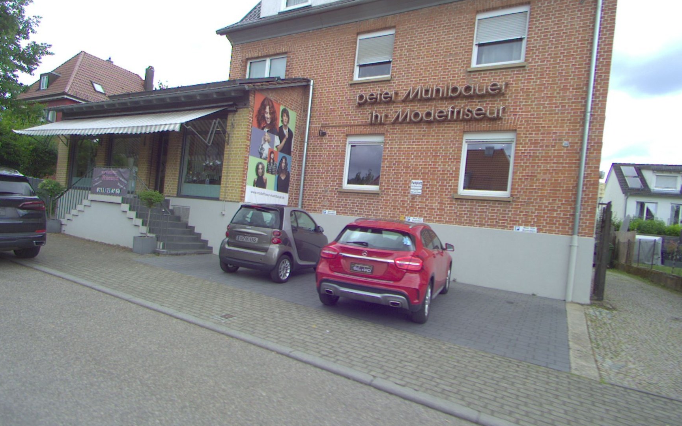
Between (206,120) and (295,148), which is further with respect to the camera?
(295,148)

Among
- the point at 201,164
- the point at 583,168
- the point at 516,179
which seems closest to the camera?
the point at 583,168

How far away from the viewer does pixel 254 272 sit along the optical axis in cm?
886

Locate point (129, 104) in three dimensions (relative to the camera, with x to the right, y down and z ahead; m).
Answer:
(-7.05, -3.47, 12.99)

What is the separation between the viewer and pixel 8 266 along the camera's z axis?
7.21m

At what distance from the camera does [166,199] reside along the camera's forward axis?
12.2m

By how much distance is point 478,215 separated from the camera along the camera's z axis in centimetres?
1013

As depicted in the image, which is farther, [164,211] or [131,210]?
[164,211]

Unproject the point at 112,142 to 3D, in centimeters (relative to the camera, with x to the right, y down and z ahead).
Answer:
(-846, -251, 1434)

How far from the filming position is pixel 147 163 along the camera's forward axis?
42.4 feet

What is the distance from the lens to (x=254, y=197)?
36.8 ft

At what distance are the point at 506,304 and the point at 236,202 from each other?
7.21m

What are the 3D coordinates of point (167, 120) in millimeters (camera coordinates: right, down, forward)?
(-5111, -2613, 11441)

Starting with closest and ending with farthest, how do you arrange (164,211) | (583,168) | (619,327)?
(619,327) → (583,168) → (164,211)

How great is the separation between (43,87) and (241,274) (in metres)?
31.3

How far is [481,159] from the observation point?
1462 centimetres

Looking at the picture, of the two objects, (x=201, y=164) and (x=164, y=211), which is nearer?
(x=164, y=211)

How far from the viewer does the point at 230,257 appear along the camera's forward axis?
8.12m

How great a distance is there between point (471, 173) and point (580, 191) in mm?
5838

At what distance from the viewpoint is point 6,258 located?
7.71 meters

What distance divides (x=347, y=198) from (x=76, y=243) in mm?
7713

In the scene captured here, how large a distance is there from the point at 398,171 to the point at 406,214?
47.8 inches

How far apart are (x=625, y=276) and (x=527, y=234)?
36.8 ft
